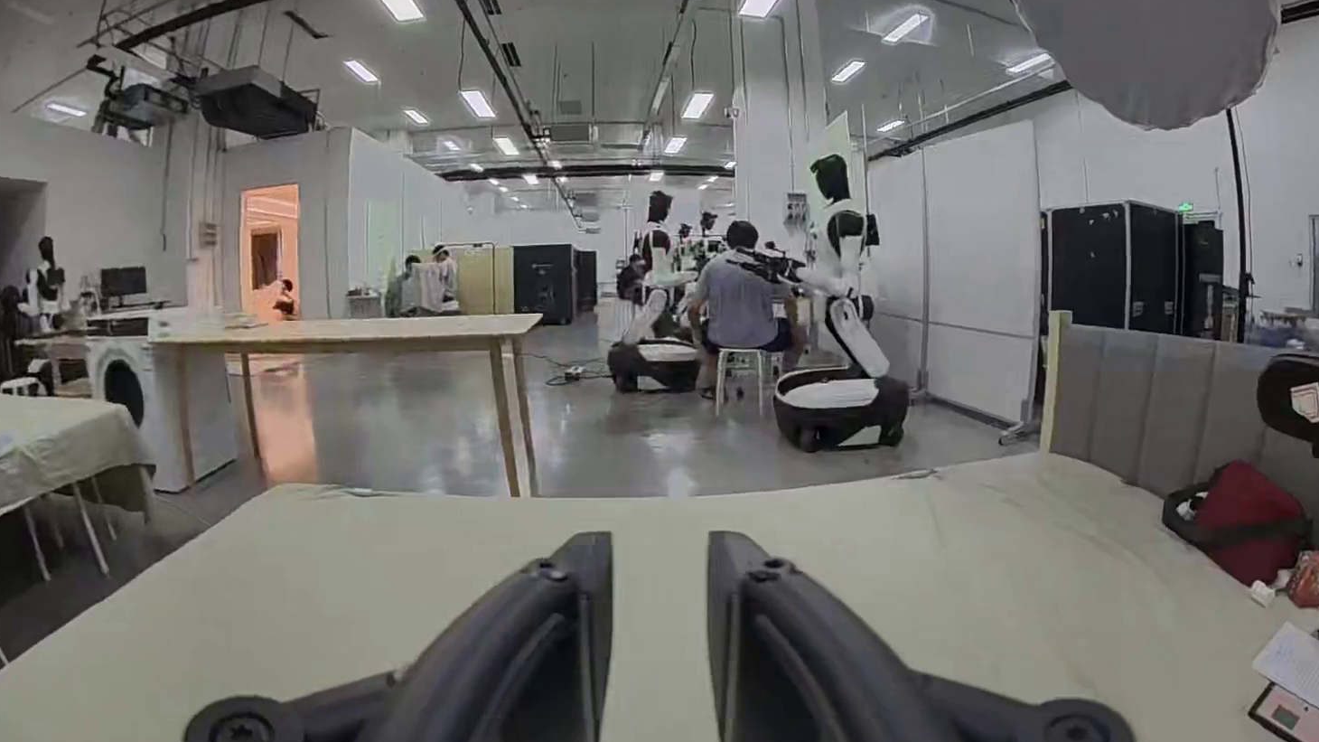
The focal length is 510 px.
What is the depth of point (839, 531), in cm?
86.9
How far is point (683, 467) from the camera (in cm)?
242.9
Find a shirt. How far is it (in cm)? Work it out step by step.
Pixel: (740, 301)
Edge pixels: (738, 264), (738, 347)
Apparent size = 347 - 264 = 83 px
Physical size ~ 51.0 cm
Distance = focal length * physical size / apparent size = 510 * 51.0 / 83 = 313.4 cm
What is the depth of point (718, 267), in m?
3.083
